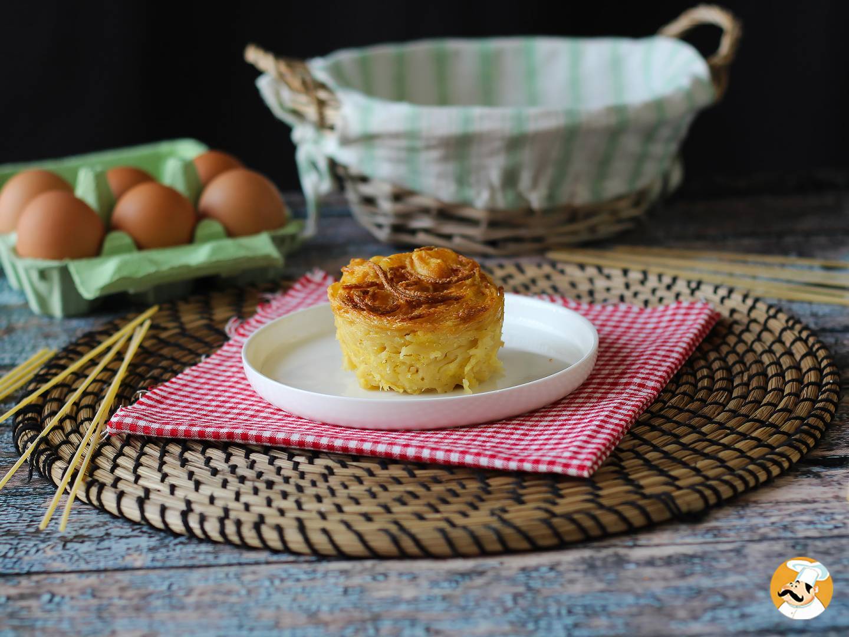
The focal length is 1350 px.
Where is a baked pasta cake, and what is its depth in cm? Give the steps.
Location: (418, 320)
Edges: (331, 306), (499, 332)
Apparent size = √((499 − 331)² + (332 − 306)²) = 170 px
True size ≈ 7.6 cm
Depth = focal length × true size ÷ apparent size = 1350 × 7.6 ÷ 170 = 60.4 cm
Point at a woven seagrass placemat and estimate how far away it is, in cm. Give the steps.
Location: (459, 507)
Edges: (43, 471), (833, 412)
Apparent size = √((833 − 43)² + (471 − 412)²) = 792 px
True size ≈ 32.6 cm
Depth = focal length × true size ÷ apparent size = 1350 × 32.6 ÷ 792 = 55.6 cm
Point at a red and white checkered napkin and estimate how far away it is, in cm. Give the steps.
Location: (478, 446)
Edges: (113, 416), (669, 378)
Apparent size = √((669 − 113)² + (416 − 378)²) = 557 px
True size ≈ 24.3 cm
Depth = focal length × true size ÷ apparent size = 1350 × 24.3 ÷ 557 = 58.9 cm
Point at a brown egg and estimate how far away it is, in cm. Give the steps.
Location: (243, 203)
Edges: (200, 194), (288, 213)
Apparent size = √((288 − 200)² + (213 − 194)²) = 90 px
True size ≈ 5.5 cm
Depth = focal length × true size ÷ apparent size = 1350 × 5.5 ÷ 90 = 82.5 cm
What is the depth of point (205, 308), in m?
0.760
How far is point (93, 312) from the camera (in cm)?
78.6
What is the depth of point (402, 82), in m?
0.999
